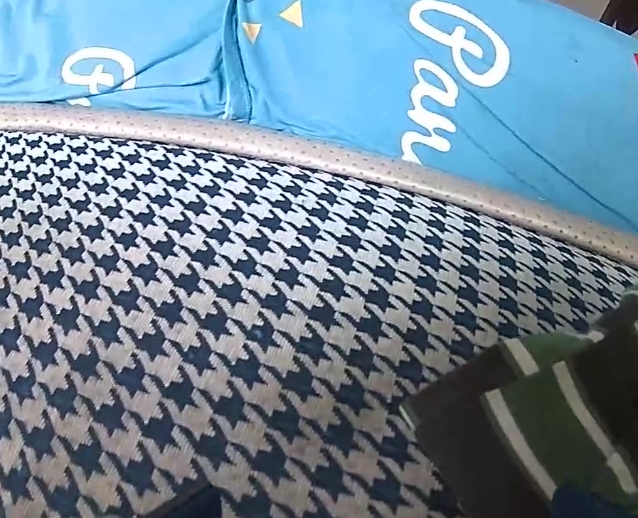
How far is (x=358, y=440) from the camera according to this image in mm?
218

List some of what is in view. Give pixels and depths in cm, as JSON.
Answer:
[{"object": "blue cushion", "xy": [346, 60], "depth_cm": 39.4}, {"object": "checked sofa seat", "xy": [133, 302], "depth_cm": 26.3}]

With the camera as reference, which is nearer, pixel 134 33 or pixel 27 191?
pixel 27 191

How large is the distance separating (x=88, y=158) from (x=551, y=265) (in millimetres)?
346

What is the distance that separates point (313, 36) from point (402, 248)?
0.627 feet

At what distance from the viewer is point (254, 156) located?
0.397 meters

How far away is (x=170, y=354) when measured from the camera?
241mm

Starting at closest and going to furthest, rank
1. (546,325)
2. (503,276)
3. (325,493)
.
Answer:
(325,493) → (546,325) → (503,276)

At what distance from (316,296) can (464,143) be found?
200 millimetres

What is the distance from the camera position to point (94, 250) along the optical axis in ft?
0.952

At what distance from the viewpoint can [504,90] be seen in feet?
1.254

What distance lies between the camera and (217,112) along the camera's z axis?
0.419 meters

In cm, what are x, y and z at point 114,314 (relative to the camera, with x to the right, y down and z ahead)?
(-10.5, 2.4, 25.5)

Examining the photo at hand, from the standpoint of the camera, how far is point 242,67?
40.7 centimetres

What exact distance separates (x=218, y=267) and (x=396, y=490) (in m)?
0.154

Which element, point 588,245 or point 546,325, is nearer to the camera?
point 546,325

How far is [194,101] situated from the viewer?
41.9cm

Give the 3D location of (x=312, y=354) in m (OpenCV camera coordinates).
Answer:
(-0.003, 0.045, 0.251)
